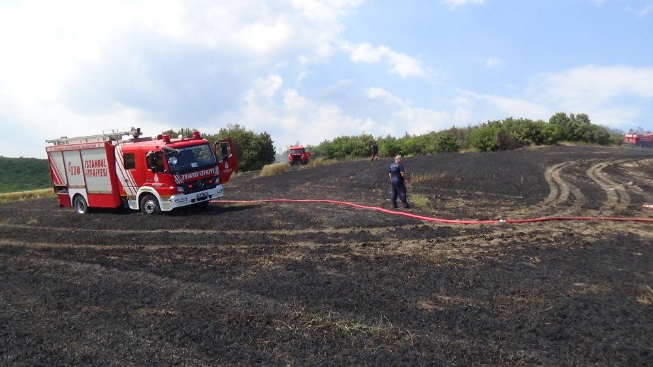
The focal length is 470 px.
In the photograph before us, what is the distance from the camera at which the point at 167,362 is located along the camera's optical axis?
4449 millimetres

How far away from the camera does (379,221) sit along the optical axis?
12.1 meters

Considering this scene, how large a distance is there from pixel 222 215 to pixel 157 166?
2.59 meters

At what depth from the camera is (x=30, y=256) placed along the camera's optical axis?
9.99 m

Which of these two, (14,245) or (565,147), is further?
(565,147)

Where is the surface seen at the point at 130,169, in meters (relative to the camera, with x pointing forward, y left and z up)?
(15.78, 6.53, 0.47)

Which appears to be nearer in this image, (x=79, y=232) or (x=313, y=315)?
(x=313, y=315)

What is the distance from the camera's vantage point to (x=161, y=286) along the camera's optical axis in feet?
22.8

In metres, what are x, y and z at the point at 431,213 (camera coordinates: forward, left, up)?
(13.09, -2.92, -0.84)

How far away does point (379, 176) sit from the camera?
2566 centimetres

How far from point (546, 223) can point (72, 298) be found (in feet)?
31.7

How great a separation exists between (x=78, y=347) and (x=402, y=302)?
3654 millimetres

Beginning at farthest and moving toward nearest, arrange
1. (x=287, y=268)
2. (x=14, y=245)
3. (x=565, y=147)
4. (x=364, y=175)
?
1. (x=565, y=147)
2. (x=364, y=175)
3. (x=14, y=245)
4. (x=287, y=268)

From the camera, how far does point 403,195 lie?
14.5m

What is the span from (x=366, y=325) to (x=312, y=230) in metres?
6.39

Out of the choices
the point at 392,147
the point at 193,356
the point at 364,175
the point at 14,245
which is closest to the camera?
the point at 193,356

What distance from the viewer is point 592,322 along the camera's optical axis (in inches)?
199

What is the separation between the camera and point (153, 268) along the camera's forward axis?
8188 mm

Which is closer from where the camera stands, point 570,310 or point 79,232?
point 570,310

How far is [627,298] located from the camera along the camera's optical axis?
5.75 metres

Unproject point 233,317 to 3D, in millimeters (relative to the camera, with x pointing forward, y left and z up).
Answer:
(5508, 1084, -1563)

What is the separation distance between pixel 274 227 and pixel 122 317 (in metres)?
6.36

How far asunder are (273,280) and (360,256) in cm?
195
